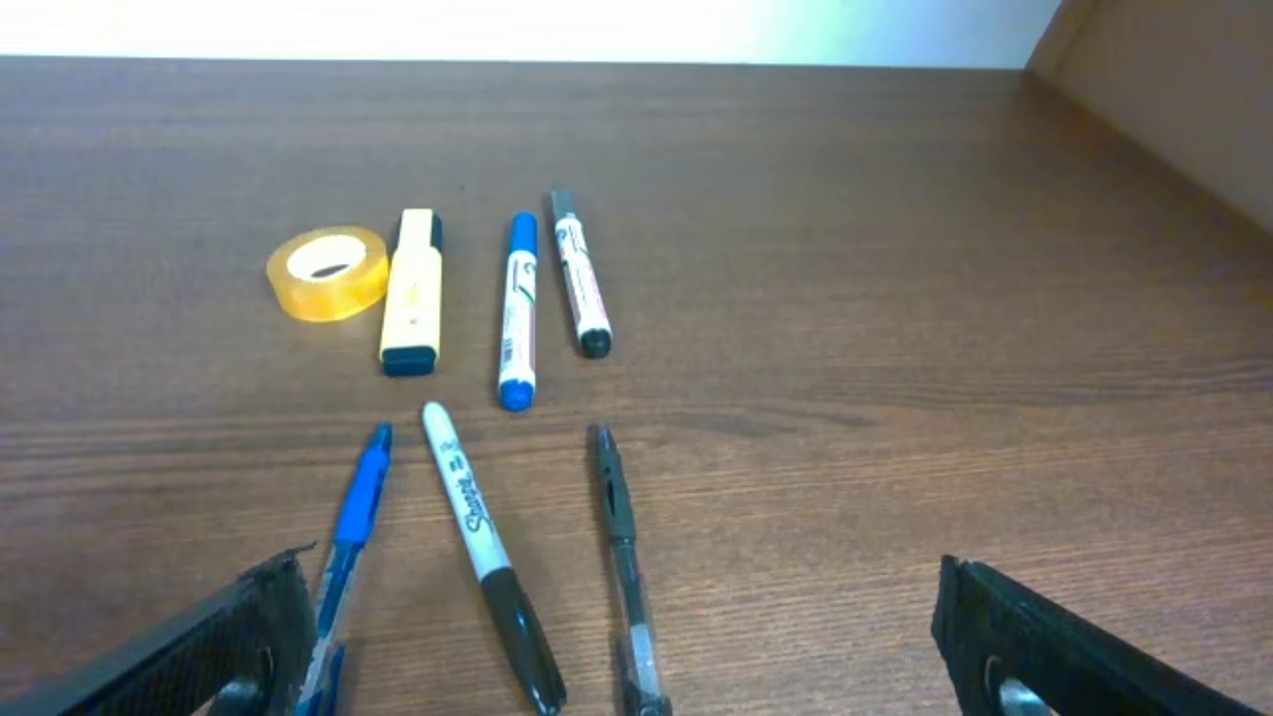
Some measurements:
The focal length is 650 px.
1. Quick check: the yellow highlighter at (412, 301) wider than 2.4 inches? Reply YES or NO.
NO
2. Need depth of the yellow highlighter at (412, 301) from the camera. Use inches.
12.2 inches
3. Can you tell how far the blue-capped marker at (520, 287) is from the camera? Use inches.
12.8 inches
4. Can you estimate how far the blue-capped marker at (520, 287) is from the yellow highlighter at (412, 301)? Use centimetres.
5.2 centimetres
